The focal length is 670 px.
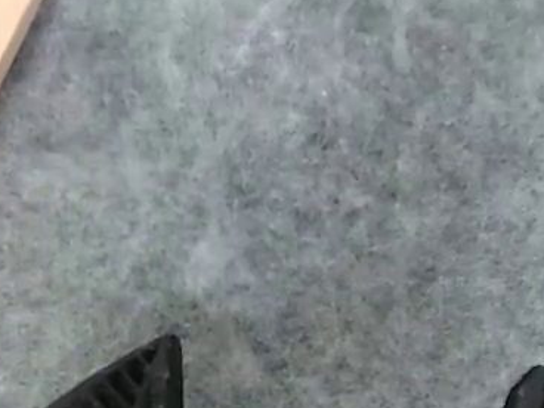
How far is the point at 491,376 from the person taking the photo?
0.149 m

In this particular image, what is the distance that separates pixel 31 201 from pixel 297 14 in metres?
0.064

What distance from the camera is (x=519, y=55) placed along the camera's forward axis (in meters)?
0.152

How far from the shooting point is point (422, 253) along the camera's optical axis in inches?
5.70

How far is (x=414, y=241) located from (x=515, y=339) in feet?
0.104

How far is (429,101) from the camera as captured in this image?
0.146m

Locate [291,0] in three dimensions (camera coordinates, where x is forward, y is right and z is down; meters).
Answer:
(0.138, 0.004, -0.040)

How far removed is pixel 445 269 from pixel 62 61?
0.089 m

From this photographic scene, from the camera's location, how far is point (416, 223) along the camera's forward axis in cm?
14.5

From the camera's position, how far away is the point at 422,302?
14.4cm

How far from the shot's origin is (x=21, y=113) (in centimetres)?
12.3

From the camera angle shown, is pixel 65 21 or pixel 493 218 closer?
pixel 65 21

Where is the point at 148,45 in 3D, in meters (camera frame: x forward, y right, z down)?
(0.130, -0.024, -0.031)

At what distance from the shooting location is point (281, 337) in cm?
13.5

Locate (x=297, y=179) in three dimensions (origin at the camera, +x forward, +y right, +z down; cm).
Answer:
(13.7, 0.5, -0.5)

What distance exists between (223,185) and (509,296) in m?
0.067

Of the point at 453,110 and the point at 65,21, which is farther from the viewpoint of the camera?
the point at 453,110

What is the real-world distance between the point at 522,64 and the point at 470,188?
2.9 cm

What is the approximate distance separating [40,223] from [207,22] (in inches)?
2.00

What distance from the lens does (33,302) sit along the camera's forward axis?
122 millimetres
